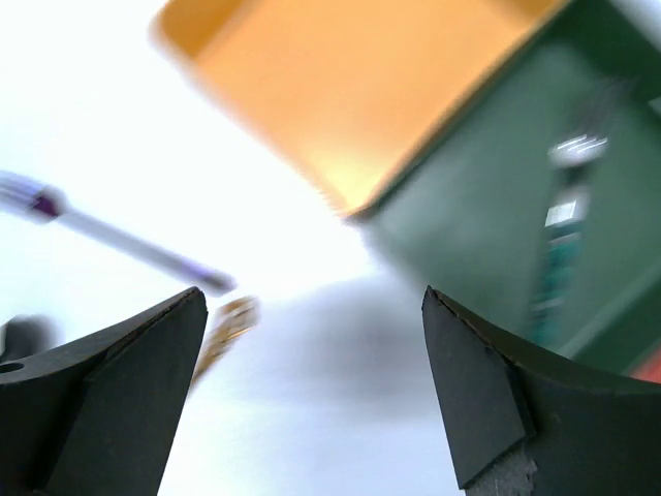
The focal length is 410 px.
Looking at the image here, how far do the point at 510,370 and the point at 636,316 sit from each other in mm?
251

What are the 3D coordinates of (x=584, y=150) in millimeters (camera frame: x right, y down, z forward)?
(184, -75, 291)

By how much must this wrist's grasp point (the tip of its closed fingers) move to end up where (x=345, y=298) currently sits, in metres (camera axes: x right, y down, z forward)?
(0.017, 0.017, 0.161)

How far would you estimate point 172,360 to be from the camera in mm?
121

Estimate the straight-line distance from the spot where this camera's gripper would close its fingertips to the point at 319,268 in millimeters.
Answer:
162

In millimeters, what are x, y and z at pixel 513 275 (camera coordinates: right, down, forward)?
(135, 16, 298)

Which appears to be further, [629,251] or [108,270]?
[108,270]

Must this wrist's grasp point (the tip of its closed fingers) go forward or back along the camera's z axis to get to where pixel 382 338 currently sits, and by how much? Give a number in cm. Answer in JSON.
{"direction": "forward", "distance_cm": 15.9}

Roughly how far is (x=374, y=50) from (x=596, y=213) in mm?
203

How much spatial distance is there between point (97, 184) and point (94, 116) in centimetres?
5.5

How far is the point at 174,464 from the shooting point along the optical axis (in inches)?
12.78

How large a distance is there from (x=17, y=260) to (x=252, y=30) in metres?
0.269

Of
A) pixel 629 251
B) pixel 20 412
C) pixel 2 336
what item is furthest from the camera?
pixel 2 336

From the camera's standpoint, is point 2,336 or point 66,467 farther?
point 2,336

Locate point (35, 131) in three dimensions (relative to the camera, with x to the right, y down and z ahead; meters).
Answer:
(-0.242, -0.100, 0.328)

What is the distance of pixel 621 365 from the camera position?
23.9 cm

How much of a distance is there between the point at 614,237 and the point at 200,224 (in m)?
0.309

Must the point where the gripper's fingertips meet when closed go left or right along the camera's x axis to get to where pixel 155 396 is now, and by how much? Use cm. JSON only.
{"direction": "left", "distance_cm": 4.1}

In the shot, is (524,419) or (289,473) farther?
(289,473)

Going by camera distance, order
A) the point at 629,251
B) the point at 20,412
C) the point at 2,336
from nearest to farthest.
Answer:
the point at 20,412 → the point at 629,251 → the point at 2,336

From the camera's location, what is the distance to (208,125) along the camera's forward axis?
12.44 inches

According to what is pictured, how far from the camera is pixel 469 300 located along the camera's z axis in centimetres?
30.1

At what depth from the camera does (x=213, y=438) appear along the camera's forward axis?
321mm

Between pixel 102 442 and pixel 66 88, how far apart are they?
0.341 meters

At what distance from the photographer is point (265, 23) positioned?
30.7cm

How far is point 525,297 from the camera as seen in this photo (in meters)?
0.297

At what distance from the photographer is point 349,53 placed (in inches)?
11.92
